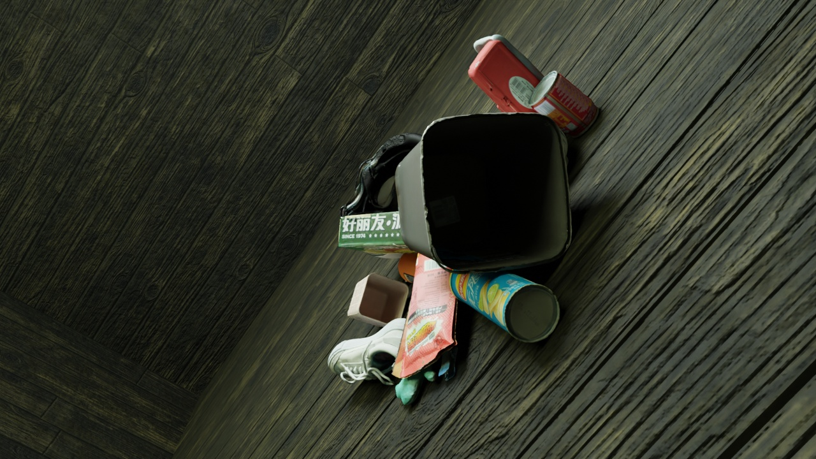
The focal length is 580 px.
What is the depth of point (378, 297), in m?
1.145
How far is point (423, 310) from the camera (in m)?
0.878
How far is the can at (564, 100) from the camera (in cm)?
92.4
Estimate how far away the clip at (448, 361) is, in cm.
84.5
